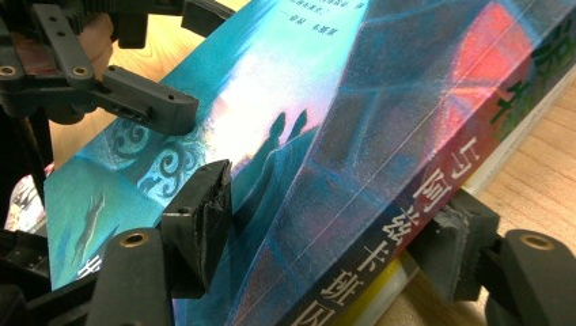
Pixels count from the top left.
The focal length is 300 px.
Prompt: The point at <355, 114> — depth, in mm?
Response: 87

Prompt: Tell me the distance between the camera and the point at <120, 105>. Answer in mm.
Response: 129

Prompt: Is the distance from the camera to the point at <298, 284> greater than the distance to the point at <552, 178>? (yes/no)
Response: No.

